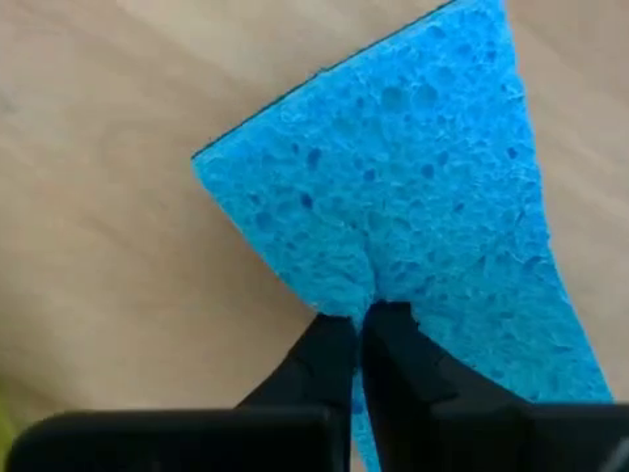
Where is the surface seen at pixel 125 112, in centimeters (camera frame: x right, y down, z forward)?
(-4.5, -2.9, 9.9)

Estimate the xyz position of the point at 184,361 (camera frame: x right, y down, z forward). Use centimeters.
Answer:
(-3.5, 3.4, 11.3)

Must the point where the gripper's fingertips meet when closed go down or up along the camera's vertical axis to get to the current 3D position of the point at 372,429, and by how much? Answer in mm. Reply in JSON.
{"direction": "down", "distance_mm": 20}

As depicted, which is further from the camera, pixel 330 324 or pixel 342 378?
pixel 330 324

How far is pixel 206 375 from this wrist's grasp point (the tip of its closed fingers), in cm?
4.2

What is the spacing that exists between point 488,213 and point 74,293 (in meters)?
0.104

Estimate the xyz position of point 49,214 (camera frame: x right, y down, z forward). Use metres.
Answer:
(-0.067, -0.005, 0.105)

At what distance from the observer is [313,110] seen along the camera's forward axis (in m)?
0.084

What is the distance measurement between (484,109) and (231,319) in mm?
77

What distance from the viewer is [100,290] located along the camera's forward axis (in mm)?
109

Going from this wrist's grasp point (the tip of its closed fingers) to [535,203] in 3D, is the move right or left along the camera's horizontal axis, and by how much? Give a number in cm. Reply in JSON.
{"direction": "right", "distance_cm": 4.1}

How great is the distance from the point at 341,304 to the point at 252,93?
52 millimetres

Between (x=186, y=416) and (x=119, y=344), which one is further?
(x=119, y=344)

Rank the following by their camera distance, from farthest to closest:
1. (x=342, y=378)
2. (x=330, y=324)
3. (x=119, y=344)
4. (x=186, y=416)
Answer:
(x=119, y=344) → (x=330, y=324) → (x=342, y=378) → (x=186, y=416)

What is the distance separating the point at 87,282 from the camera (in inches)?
4.27

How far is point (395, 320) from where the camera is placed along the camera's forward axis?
91 millimetres

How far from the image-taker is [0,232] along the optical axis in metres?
0.106

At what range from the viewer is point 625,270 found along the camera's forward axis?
0.106 metres

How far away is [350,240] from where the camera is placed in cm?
9.2

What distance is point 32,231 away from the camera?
0.106 meters

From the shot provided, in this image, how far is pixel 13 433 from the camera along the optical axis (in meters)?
0.117

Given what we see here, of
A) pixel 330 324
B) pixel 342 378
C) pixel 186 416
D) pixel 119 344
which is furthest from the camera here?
pixel 119 344

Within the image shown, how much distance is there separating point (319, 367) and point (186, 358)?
0.057m

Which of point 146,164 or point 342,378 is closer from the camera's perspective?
point 342,378

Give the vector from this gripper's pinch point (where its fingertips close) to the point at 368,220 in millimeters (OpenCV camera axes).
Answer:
(3, -24, -17)

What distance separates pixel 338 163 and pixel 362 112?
0.011m

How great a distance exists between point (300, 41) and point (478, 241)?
6.1 centimetres
